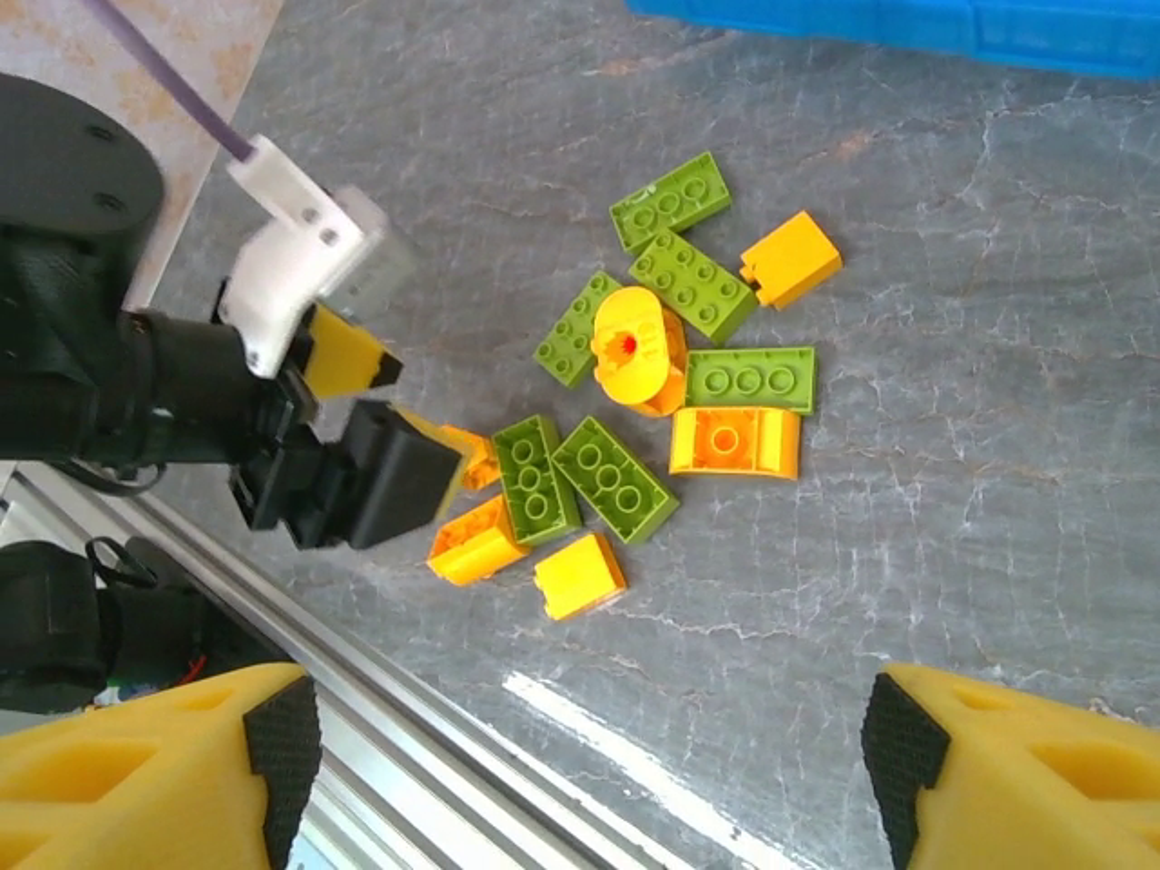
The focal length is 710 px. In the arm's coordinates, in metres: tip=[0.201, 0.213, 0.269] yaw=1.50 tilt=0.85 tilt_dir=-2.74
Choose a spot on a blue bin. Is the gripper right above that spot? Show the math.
Blue bin: pixel (1093, 37)
Where the gripper would land: (854, 647)
Gap right in the image ≈ 0.123 m
Gap up in the image ≈ 0.239 m
Image right, in the arm's axes = (cos(yaw), sin(yaw)) = (cos(1.50), sin(1.50)) = (0.071, 0.997)
Image up, in the arm's axes = (-sin(yaw), cos(yaw)) = (-0.997, 0.071)
Move = gap right × image right + gap up × image up = 0.123 × (0.071, 0.997) + 0.239 × (-0.997, 0.071) = (-0.230, 0.140) m
Goal = tip + move = (0.201, 0.213) + (-0.230, 0.140) = (-0.029, 0.353) m
Length of the move = √((-0.230)² + 0.140²) = 0.269 m
Lined up (within 0.02 m)? 0.269 ≥ 0.02, so no
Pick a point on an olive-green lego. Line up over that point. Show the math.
Olive-green lego: pixel (566, 354)
Where the gripper would land: (854, 647)
Gap right in the image ≈ -0.137 m
Gap up in the image ≈ 0.160 m
Image right, in the arm's axes = (cos(yaw), sin(yaw)) = (cos(1.50), sin(1.50)) = (0.071, 0.997)
Image up, in the arm's axes = (-sin(yaw), cos(yaw)) = (-0.997, 0.071)
Move = gap right × image right + gap up × image up = -0.137 × (0.071, 0.997) + 0.160 × (-0.997, 0.071) = (-0.169, -0.125) m
Goal = tip + move = (0.201, 0.213) + (-0.169, -0.125) = (0.032, 0.088) m
Length of the move = √((-0.169)² + (-0.125)²) = 0.210 m
Lined up before moving (within 0.02 m)? 0.210 ≥ 0.02, so no
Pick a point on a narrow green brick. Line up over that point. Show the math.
Narrow green brick: pixel (698, 289)
Where the gripper would land: (854, 647)
Gap right in the image ≈ -0.055 m
Gap up in the image ≈ 0.178 m
Image right, in the arm's axes = (cos(yaw), sin(yaw)) = (cos(1.50), sin(1.50)) = (0.071, 0.997)
Image up, in the arm's axes = (-sin(yaw), cos(yaw)) = (-0.997, 0.071)
Move = gap right × image right + gap up × image up = -0.055 × (0.071, 0.997) + 0.178 × (-0.997, 0.071) = (-0.181, -0.042) m
Goal = tip + move = (0.201, 0.213) + (-0.181, -0.042) = (0.020, 0.171) m
Length of the move = √((-0.181)² + (-0.042)²) = 0.186 m
Lined up before moving (within 0.02 m)? 0.186 ≥ 0.02, so no
